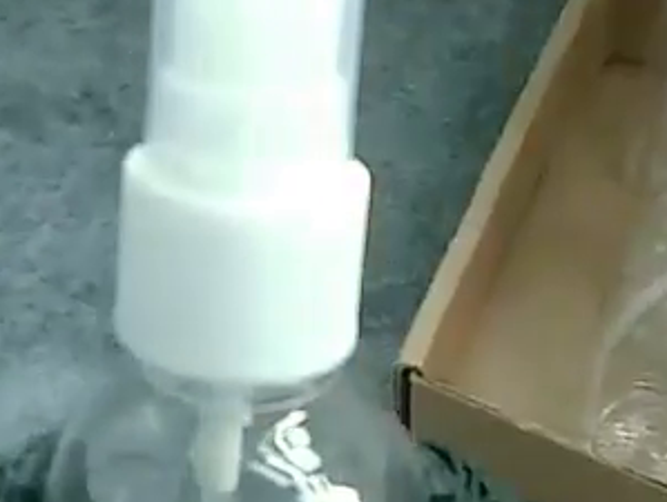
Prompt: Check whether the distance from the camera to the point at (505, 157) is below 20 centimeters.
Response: no

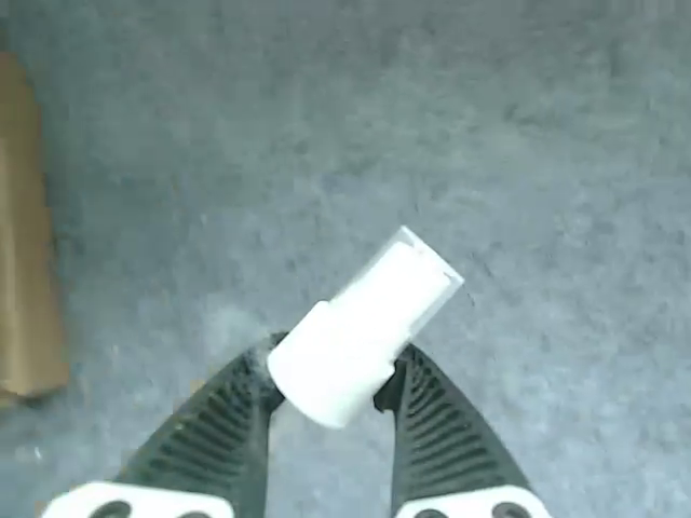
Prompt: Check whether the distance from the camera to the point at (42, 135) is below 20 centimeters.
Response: no

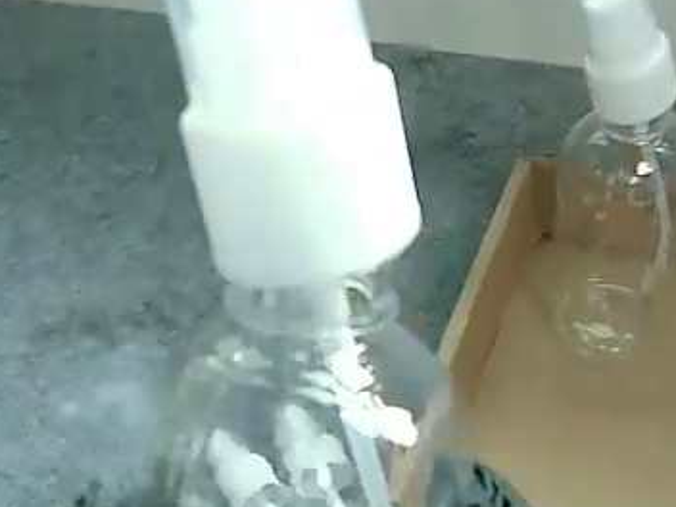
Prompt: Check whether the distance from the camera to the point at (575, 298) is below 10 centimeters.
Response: no

